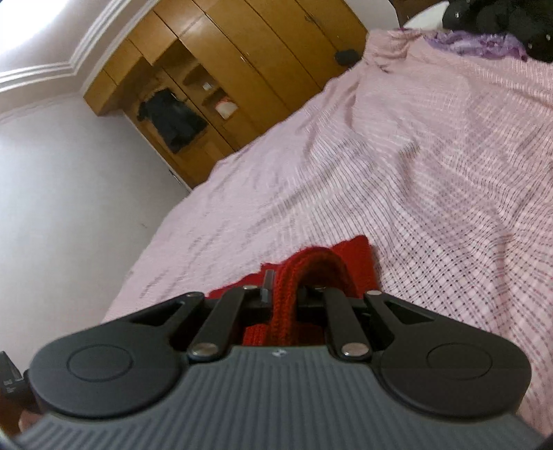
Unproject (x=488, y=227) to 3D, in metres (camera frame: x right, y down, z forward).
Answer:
(0.177, 0.010, 0.166)

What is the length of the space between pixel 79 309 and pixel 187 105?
106.24 inches

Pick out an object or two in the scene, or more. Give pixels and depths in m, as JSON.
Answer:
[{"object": "bedspread", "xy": [431, 155], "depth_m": 0.296}]

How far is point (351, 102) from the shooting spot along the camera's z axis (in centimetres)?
73.4

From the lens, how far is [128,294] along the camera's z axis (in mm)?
816

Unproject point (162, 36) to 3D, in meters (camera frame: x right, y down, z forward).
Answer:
(-1.287, -1.957, 2.082)

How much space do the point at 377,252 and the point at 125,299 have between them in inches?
35.64

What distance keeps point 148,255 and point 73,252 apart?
51.37 inches

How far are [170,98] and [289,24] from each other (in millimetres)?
1780

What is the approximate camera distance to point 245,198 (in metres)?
0.695

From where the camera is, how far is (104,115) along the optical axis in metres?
2.656

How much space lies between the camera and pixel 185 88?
2.885 metres

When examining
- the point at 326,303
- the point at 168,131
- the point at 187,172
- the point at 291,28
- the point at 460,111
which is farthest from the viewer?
the point at 187,172

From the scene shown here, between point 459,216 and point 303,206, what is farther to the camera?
point 303,206

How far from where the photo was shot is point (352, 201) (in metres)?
0.339

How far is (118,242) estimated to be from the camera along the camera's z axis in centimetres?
214.5

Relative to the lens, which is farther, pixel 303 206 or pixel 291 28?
pixel 291 28

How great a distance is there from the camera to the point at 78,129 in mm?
2186
